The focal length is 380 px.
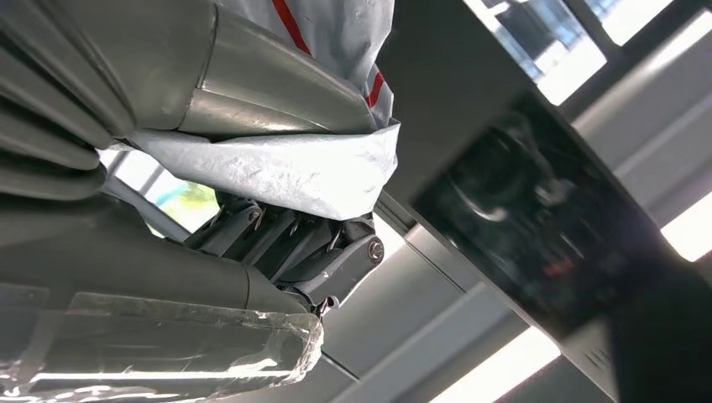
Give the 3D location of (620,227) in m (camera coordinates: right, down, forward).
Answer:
(0.251, 0.026, 0.357)

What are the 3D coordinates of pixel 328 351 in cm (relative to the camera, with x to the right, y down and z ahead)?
(-24.8, 127.0, 315.4)

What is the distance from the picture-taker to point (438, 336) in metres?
2.936

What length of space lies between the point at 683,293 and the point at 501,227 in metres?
0.194

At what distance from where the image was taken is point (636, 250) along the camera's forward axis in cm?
36.4

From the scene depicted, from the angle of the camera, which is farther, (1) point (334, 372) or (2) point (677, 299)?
(1) point (334, 372)

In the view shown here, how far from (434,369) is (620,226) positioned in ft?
9.869

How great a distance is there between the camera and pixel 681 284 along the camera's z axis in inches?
14.45

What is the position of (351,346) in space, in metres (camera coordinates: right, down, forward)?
(-0.056, 1.215, 3.124)

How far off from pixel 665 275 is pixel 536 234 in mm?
136

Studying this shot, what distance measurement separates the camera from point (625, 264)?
1.207ft

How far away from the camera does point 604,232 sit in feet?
1.178

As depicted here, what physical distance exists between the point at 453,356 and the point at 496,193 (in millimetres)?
2981

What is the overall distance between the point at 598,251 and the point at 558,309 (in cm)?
7.4

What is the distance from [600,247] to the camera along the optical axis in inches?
14.32

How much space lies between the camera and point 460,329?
291.6cm

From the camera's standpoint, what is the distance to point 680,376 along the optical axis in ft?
1.265

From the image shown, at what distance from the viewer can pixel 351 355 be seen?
3143 millimetres

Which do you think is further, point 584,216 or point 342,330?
point 342,330

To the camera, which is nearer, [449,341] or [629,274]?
[629,274]

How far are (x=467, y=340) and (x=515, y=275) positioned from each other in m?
2.838
